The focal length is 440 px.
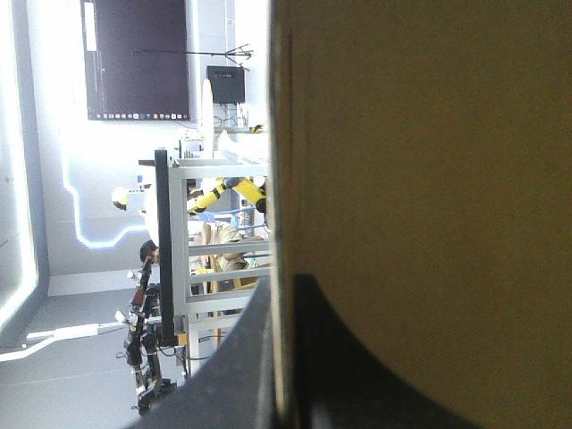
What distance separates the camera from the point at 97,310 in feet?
15.662

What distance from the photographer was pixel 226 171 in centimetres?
168.4

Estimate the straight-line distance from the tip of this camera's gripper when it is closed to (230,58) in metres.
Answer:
5.010

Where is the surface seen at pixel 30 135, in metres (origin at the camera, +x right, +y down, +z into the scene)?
(-2.657, -0.604, 4.716)

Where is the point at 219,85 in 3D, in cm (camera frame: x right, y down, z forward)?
(-65.1, -110.9, 457.1)

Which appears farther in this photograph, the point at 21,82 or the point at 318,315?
the point at 21,82

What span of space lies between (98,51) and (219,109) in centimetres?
141.3

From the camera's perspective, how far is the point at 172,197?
1.638m

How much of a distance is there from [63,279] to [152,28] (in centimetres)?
301.4

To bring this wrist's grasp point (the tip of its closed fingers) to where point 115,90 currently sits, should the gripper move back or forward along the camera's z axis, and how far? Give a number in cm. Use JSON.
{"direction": "forward", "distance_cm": 466.2}

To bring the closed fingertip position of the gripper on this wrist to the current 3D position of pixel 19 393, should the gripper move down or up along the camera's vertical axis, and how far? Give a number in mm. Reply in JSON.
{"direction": "down", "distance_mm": 1588}

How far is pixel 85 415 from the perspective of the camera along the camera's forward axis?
3365 millimetres

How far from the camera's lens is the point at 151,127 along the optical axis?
16.287 feet

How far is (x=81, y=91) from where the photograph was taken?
15.654 feet

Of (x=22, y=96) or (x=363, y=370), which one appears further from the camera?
(x=22, y=96)

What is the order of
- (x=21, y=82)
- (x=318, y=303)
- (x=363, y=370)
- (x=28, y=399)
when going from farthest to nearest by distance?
1. (x=21, y=82)
2. (x=28, y=399)
3. (x=318, y=303)
4. (x=363, y=370)

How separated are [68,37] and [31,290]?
271.6 cm

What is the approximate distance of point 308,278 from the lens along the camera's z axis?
114 millimetres

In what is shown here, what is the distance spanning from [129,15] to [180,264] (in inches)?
151.65

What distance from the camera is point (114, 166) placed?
4.966m

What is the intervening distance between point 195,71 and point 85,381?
3.203 m

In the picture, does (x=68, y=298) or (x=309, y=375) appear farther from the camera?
(x=68, y=298)

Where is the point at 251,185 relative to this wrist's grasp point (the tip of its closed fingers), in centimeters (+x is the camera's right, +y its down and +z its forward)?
(-23.9, -8.6, 326.6)

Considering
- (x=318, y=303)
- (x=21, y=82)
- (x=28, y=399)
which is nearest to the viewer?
(x=318, y=303)

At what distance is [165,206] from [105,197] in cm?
371.3

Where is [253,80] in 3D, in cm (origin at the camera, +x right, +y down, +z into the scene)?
(-29.2, -112.0, 443.2)

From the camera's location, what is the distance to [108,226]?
200.12 inches
